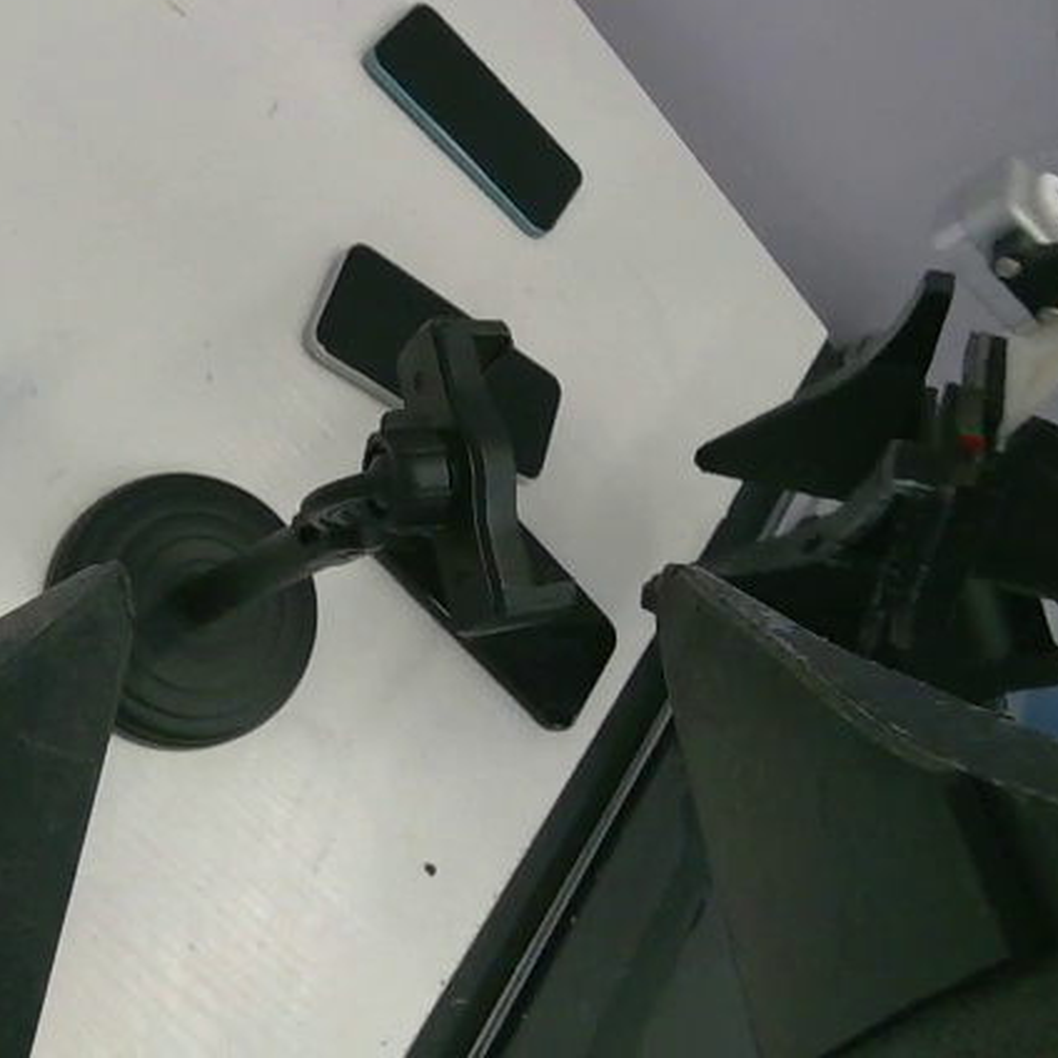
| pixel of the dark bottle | no dark bottle in this image |
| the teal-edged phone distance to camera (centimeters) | 57.0 |
